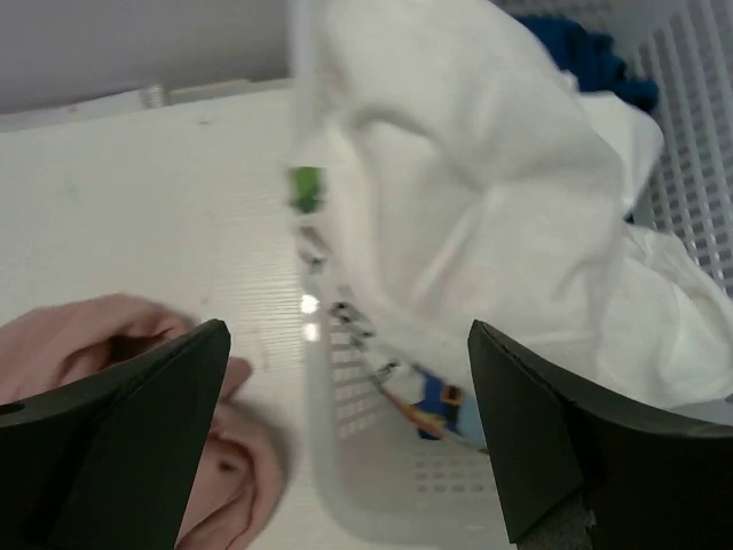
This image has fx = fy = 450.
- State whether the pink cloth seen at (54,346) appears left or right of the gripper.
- Left
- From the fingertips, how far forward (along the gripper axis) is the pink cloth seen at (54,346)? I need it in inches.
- Approx. 3 in
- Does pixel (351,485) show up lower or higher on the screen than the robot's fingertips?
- Lower
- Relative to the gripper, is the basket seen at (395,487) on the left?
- No
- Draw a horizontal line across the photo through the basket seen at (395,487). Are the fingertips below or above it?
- Above
